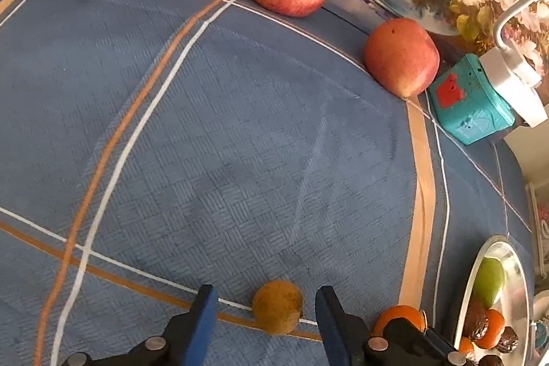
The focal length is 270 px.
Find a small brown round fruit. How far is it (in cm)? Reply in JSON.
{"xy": [277, 305], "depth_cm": 11.3}
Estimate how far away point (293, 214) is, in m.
0.147
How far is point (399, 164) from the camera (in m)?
0.185
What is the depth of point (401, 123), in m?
0.203
